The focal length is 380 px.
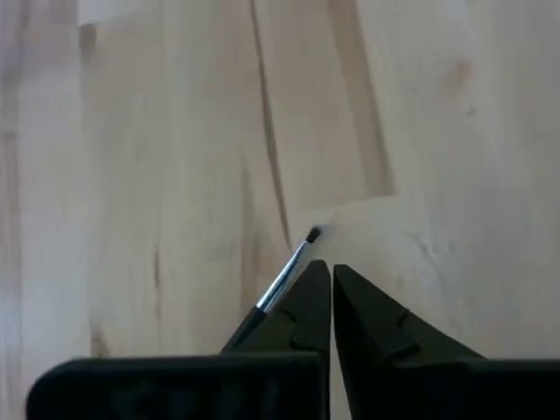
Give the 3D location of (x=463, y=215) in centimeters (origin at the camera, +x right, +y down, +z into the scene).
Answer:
(6.8, 0.2, 13.5)

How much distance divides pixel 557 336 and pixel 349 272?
0.084 metres

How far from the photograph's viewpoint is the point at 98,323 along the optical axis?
0.157 m

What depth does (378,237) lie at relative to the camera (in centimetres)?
14.0

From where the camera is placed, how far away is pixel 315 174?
0.492 feet

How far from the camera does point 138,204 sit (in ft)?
0.536

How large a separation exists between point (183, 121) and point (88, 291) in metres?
0.082

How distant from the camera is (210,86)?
167 mm

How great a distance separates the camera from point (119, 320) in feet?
0.510

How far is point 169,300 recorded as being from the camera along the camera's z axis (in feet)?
0.501

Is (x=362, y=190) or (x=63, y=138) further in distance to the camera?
(x=63, y=138)

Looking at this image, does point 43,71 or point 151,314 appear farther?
point 43,71

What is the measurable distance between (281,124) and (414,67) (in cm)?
5.8

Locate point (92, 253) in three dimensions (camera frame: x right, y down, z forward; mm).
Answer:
(-79, 19, 164)

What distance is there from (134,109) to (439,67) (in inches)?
5.18

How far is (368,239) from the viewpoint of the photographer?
0.462 feet

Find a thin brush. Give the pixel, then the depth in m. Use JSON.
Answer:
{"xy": [286, 271], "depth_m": 0.145}
